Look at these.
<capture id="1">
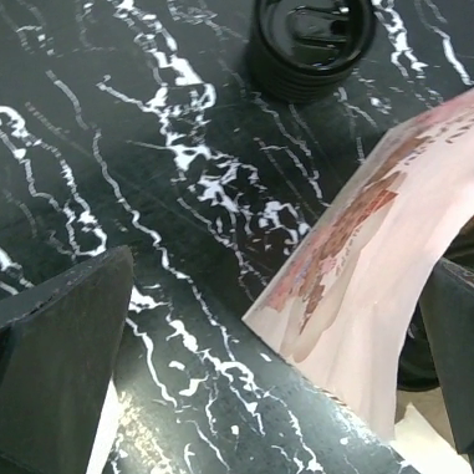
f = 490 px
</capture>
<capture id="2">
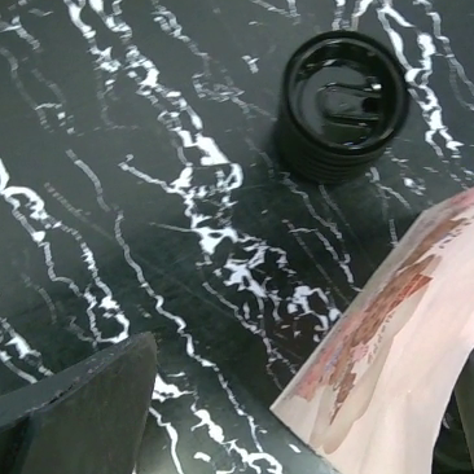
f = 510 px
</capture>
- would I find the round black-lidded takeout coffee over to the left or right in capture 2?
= right
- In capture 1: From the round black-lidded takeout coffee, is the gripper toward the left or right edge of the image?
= left
